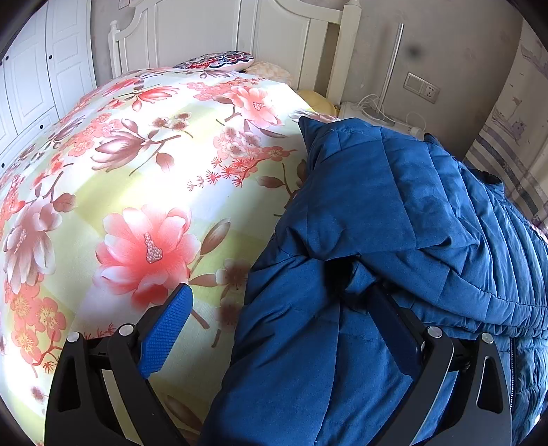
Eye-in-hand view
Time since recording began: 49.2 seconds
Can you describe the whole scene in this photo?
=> A dark blue garment lies partly folded on a bed with a floral cover in cream, pink and red. Black gripper fingers reach in from the bottom edge. Behind the bed are a white headboard, a grey wall with a socket, and white panelled doors to the left.
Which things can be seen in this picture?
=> In view are a dark blue garment, a floral bed cover, a white headboard, a wall socket, a cable, white panelled doors, a plaid fabric and black gripper fingers.
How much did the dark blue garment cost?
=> The photo can't tell us what the garment cost.
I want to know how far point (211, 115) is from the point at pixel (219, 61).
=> Approximately 56.8 centimetres
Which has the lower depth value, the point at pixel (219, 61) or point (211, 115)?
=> Point (211, 115)
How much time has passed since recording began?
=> 49.2 seconds have passed since recording began.
